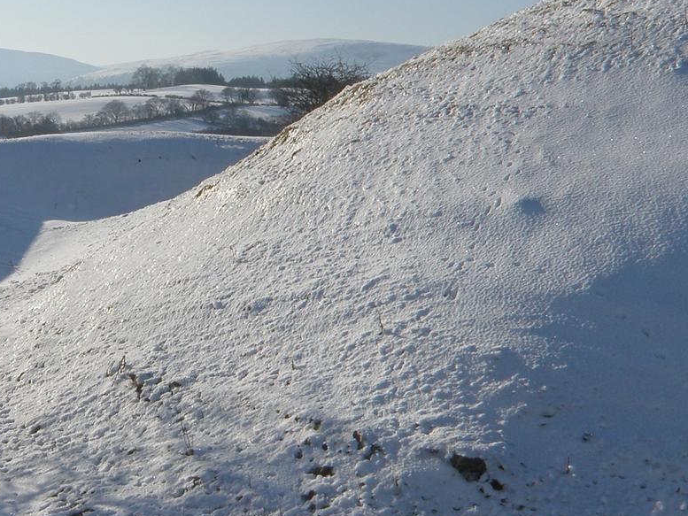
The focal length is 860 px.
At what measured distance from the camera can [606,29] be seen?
64.5 feet

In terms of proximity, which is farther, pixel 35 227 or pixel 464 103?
pixel 35 227

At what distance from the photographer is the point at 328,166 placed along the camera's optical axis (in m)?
18.1

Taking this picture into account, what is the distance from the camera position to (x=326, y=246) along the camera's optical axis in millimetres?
15077

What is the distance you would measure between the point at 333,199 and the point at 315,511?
7.87 metres

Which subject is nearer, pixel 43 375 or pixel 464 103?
pixel 43 375

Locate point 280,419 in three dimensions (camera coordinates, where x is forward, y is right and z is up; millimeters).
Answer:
(11248, -876, -2097)

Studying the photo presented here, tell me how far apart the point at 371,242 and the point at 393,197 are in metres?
1.50

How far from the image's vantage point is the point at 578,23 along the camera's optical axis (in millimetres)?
20490

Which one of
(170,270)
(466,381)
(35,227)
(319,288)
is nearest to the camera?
(466,381)

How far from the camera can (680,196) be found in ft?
46.9

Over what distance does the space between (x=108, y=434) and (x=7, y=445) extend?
66.0 inches

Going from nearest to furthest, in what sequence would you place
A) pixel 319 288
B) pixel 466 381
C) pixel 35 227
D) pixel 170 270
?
1. pixel 466 381
2. pixel 319 288
3. pixel 170 270
4. pixel 35 227

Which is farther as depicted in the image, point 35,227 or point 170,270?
point 35,227

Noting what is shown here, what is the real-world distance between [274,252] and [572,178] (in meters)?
5.01

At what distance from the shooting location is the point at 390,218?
1537 centimetres

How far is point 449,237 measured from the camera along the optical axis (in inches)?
565

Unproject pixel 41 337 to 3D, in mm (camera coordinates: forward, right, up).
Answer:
(15671, -5794, -1544)

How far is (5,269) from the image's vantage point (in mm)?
24834

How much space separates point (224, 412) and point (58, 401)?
3.13 metres

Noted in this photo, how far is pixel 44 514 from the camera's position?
398 inches

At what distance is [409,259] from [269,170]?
6.55 metres

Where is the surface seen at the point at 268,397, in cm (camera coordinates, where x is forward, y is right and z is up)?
(1169, -107, -190)
